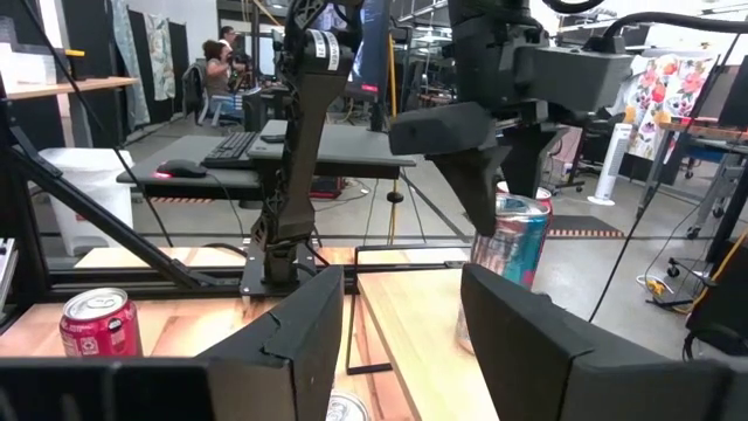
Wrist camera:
Operator: how far ahead along the gripper direction is the red can at (x=99, y=332)
A rough figure will do.
Robot: ~8 inches
Operator: How far is the slim can at (x=505, y=252) in front of your fingers, counting only the direction they point? A rough figure will do.
Robot: ~7 inches
Operator: Which way, and how far, should the hand shift sideways to be centered on the red can at (x=99, y=332)? A rough figure will do.
Robot: left 11 inches
Operator: The slim can at (x=505, y=252) is to the right of the end effector, true? (Y/N)
Robot: Y
